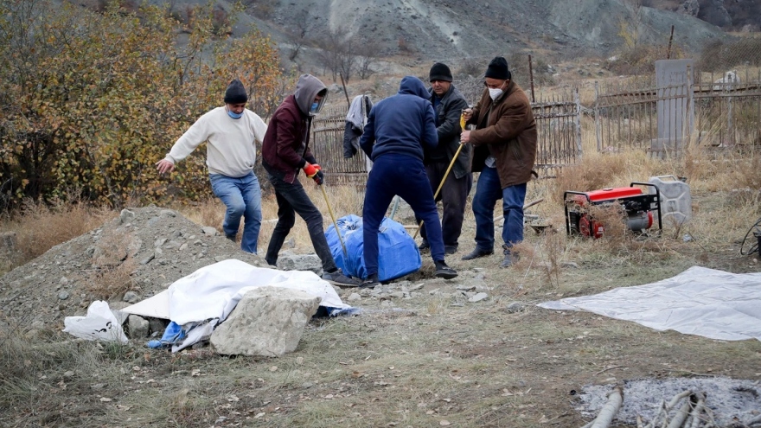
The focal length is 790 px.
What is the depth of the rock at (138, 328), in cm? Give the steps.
Edges: (135, 314), (135, 338)
True span: about 16.5 cm
Span in pixels = 338 - 314 = 24 px
Distance = focal length * true span / span in pixels = 790 * 16.5 / 24 = 543.1 cm
